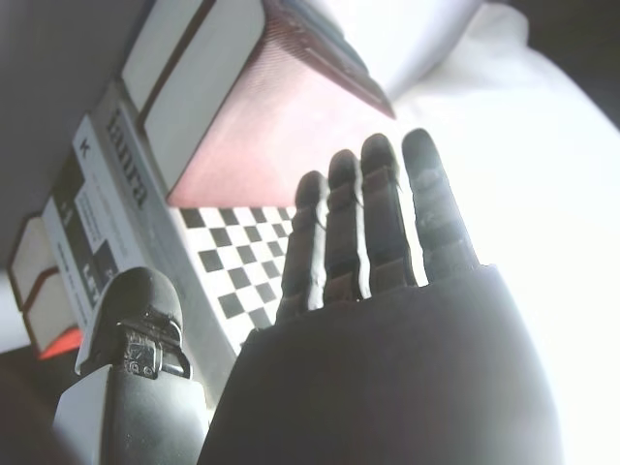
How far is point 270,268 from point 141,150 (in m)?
0.110

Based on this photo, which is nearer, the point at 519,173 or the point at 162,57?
the point at 162,57

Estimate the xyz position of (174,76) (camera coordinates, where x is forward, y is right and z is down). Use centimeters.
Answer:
(16.9, -8.3, -9.2)

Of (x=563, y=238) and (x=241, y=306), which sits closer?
(x=241, y=306)

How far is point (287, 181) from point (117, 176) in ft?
0.377

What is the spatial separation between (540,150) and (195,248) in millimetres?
345

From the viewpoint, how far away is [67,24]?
17.4 centimetres

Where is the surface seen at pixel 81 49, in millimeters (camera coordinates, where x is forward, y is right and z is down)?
(189, -151, -120)

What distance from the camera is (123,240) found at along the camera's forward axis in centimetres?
21.3

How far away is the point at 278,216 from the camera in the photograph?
0.265 metres

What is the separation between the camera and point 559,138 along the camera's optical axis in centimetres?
32.0

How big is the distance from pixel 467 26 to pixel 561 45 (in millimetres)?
102

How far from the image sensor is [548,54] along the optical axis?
0.342m

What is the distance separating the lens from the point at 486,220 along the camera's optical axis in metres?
0.367

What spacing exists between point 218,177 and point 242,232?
47mm

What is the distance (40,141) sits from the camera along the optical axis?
0.753ft

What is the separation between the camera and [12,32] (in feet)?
0.544

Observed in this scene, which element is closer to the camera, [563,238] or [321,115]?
[321,115]

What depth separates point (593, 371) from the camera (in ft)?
1.041

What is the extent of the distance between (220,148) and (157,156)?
0.041 meters

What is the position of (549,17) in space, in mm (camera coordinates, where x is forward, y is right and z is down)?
(341, 239, -251)
